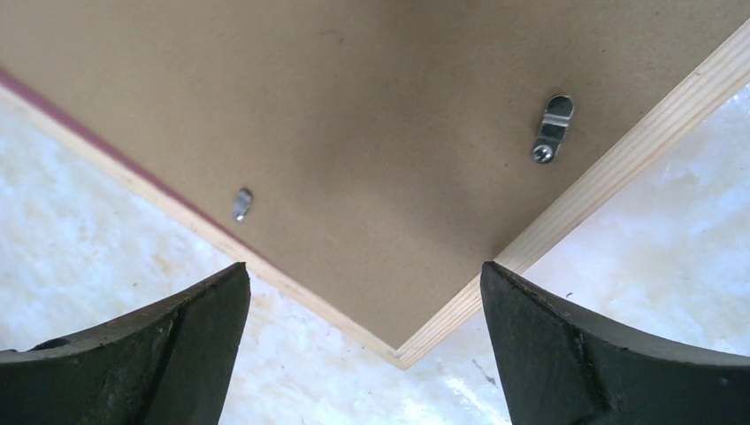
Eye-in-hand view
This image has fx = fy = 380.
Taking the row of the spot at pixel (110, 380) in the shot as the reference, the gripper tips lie above it.
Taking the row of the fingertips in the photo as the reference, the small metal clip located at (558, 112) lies above it.
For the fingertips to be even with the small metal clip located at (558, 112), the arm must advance 0.022 m.
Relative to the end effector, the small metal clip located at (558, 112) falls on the right.
